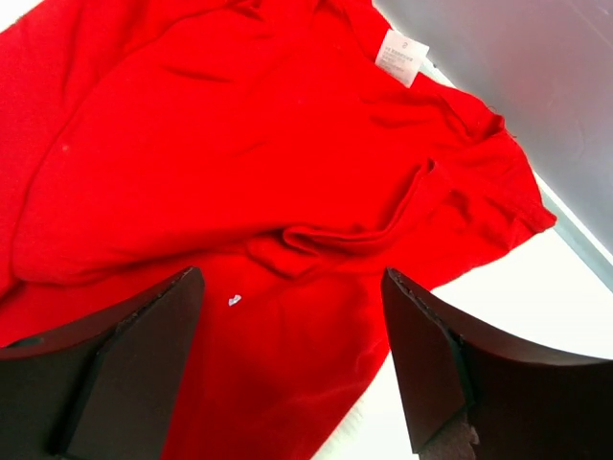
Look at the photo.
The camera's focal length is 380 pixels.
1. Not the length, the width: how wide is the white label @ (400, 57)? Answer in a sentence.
For the white label @ (400, 57), the width is 2.6 centimeters.
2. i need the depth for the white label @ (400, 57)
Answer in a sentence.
Seen from the camera, the white label @ (400, 57) lies at a depth of 21.5 centimeters.
